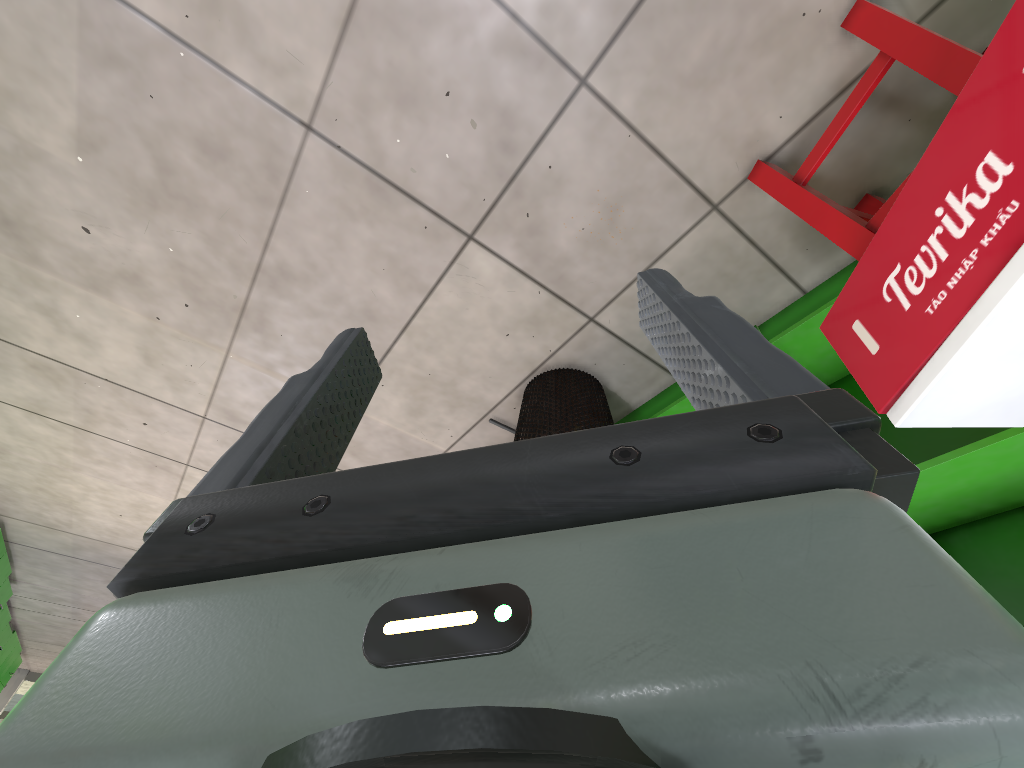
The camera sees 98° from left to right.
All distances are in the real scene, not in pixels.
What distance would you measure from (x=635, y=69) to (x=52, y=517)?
11.977ft

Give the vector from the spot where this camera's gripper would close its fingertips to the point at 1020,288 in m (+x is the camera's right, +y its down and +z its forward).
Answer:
(0.554, -0.080, 0.299)

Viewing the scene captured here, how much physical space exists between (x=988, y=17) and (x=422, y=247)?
125.9 centimetres

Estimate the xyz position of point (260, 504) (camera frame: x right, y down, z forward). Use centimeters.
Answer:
(-4.3, 2.1, 7.6)

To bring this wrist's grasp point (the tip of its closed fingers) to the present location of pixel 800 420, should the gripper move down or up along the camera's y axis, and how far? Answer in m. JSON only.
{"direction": "down", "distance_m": 0.029}

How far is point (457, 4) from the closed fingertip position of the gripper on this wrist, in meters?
0.998

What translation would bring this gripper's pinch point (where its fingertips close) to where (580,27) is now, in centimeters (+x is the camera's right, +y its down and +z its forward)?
(14.0, -68.4, 70.3)

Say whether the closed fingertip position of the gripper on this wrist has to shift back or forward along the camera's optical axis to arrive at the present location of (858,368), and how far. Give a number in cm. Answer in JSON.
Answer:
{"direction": "forward", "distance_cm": 53.4}

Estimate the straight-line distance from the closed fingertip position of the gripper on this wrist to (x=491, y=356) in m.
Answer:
1.346

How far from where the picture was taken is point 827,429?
65 mm

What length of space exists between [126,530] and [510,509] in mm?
3578

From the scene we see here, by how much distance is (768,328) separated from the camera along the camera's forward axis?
1344 millimetres

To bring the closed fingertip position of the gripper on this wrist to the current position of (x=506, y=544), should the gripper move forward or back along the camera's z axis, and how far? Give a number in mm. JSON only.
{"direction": "back", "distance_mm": 126}

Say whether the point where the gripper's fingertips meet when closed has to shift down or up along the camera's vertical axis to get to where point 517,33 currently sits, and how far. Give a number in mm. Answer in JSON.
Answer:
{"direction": "up", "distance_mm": 681}

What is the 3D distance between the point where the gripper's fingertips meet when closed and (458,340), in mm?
1316

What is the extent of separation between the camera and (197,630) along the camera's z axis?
56 mm

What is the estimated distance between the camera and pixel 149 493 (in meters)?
2.331

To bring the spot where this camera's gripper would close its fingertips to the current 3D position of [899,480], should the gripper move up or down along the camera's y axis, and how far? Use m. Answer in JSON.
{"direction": "down", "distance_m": 0.039}

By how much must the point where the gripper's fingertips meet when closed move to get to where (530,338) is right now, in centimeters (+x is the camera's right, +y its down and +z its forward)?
(6.4, -12.5, 127.7)

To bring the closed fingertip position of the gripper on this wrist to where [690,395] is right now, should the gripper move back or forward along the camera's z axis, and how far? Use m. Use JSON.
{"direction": "back", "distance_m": 0.051}
